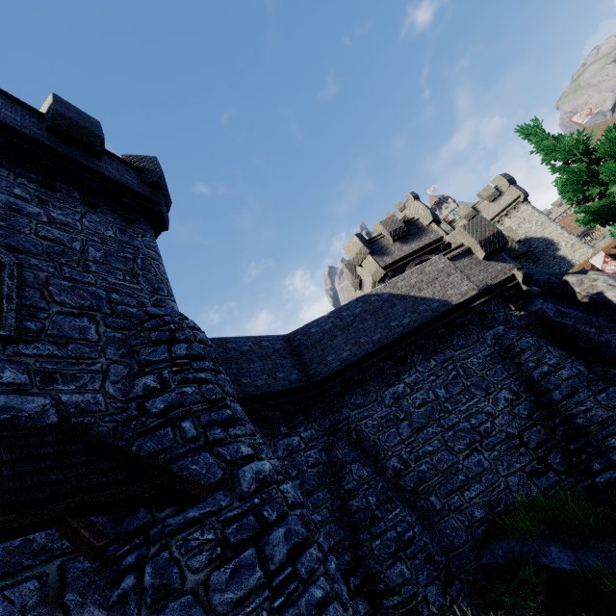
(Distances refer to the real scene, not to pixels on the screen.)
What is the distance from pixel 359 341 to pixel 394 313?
79.2 inches

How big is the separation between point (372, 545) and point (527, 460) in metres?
6.09

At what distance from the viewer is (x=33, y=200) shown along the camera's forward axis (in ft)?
23.5

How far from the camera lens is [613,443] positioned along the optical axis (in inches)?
375

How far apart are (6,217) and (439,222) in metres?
21.9

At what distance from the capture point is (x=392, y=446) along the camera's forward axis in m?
11.2

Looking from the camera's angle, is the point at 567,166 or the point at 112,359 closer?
the point at 112,359

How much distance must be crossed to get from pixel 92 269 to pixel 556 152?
50.4 ft

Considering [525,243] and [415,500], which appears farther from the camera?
[525,243]

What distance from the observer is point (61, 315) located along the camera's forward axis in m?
5.72

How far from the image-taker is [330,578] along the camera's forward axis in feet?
16.1

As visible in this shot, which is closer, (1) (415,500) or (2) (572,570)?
(2) (572,570)

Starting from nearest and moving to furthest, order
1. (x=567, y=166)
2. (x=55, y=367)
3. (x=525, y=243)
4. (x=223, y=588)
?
(x=223, y=588) < (x=55, y=367) < (x=567, y=166) < (x=525, y=243)

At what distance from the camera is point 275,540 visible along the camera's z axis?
4.59 meters

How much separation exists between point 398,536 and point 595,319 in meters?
10.7

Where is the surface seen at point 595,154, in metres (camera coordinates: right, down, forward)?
(9.40, -5.02, 10.08)

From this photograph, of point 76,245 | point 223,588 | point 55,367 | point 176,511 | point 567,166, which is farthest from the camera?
point 567,166

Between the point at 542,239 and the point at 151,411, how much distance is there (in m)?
39.5

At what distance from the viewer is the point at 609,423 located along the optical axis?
965 cm

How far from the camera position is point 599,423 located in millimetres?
9844

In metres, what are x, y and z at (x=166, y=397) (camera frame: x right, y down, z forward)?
(-2.61, 1.66, 5.70)

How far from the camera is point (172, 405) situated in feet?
18.4

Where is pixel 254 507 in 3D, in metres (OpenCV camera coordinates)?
(-0.84, 3.14, 4.85)
